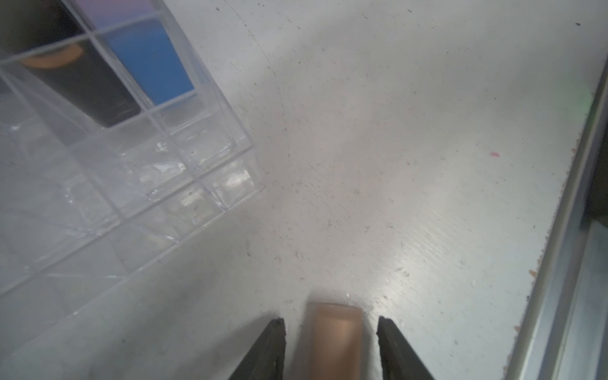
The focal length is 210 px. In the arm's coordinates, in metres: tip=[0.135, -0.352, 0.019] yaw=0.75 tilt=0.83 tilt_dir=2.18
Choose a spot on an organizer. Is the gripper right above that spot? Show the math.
Organizer: at (153, 167)
Spot straight below the gripper: (323, 324)
Error right in the picture: about -0.088 m
Error up in the picture: about 0.070 m
Picture right, in the arm's axes = (cos(yaw), sin(yaw)) = (cos(0.75), sin(0.75)) = (0.732, 0.682)
Picture up, in the arm's axes = (-sin(yaw), cos(yaw)) = (-0.682, 0.732)
Move = error right * picture right + error up * picture up = -0.088 * (0.732, 0.682) + 0.070 * (-0.682, 0.732) = (-0.112, -0.009) m
Target = tip + move = (0.135, -0.352) + (-0.112, -0.009) = (0.023, -0.361) m
Distance to move = sqrt((-0.112)^2 + (-0.009)^2) = 0.112 m
Lined up (within 0.02 m)? 0.112 >= 0.02, so no
